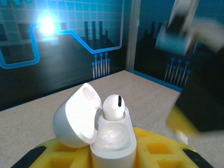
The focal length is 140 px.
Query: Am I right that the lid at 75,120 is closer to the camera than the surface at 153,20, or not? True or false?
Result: True
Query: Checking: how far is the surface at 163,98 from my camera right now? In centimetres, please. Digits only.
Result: 60.2
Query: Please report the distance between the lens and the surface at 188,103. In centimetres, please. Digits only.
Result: 12.8
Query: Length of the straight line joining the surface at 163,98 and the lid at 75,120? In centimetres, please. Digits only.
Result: 60.2
